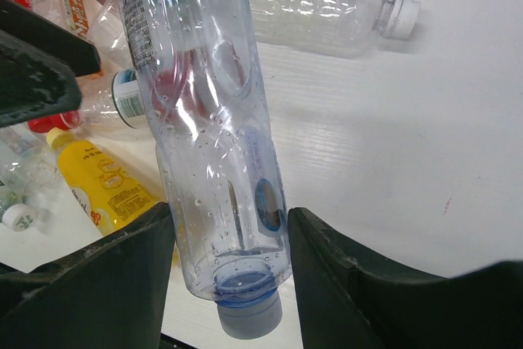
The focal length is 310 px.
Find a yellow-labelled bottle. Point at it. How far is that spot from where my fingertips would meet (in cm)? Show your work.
Where the fingertips would meet: pixel (232, 211), depth ≈ 14.9 cm
Yellow-labelled bottle: pixel (114, 199), depth ≈ 30.6 cm
Ahead = object depth − fingertip depth = 30.6 − 14.9 = 15.7 cm
Right of the fingertips ≈ -11.8 cm
Down from the fingertips ≈ 0.8 cm
Distance = √(ahead² + right² + down²) = √(15.7² + (-11.8)² + 0.8²) = 19.7 cm
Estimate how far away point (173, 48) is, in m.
0.116
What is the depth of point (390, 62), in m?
0.301
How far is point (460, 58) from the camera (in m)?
0.285
